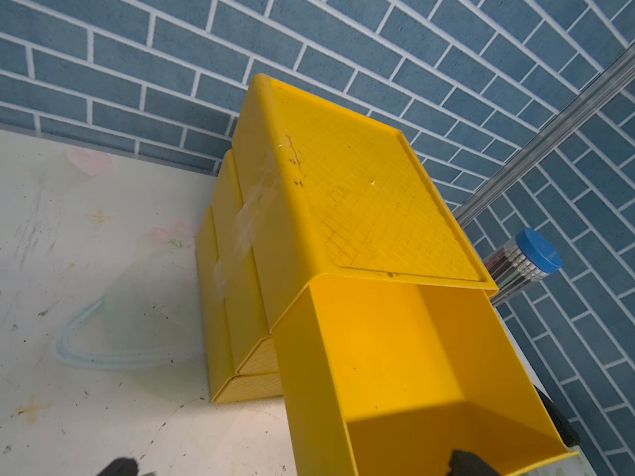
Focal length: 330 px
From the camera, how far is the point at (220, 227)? 34.7 centimeters from the camera.
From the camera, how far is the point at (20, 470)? 21.6 centimeters from the camera.
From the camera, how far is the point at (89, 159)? 43.0 centimeters from the camera.
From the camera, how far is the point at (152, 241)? 40.2 centimeters from the camera.
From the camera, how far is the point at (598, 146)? 71.4 centimeters from the camera.
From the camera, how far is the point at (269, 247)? 23.7 centimeters from the camera.
